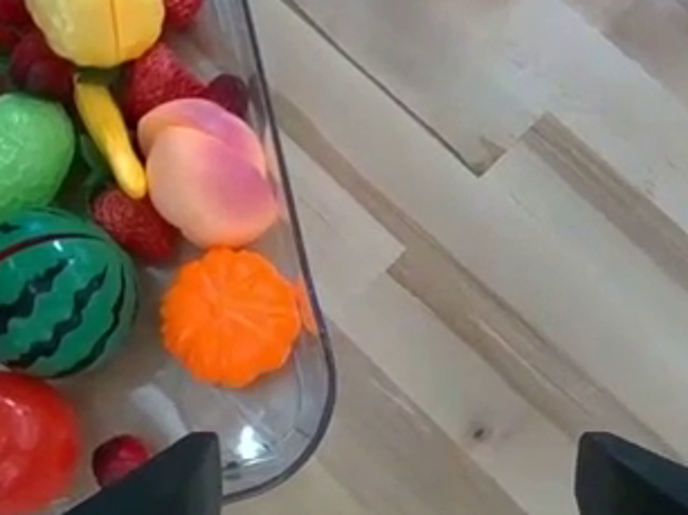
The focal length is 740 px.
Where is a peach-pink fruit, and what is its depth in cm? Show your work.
Position in the image: (210, 174)
Endpoints: (182, 99), (230, 244)
Span in pixels = sqrt((230 - 182)**2 + (244 - 99)**2) = 153 px
Actual span ~ 5.9 cm
Distance from the camera = focal length * actual span / span in pixels = 740 * 5.9 / 153 = 28.5 cm
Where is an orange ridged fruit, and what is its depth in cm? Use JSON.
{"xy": [232, 313], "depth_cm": 26.5}
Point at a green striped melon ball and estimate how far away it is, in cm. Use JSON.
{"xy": [48, 293], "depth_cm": 24.3}
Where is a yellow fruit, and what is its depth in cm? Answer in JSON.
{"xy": [95, 1], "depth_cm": 25.7}
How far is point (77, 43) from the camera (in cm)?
26.3
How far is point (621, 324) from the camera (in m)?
0.301
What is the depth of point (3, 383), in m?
0.260
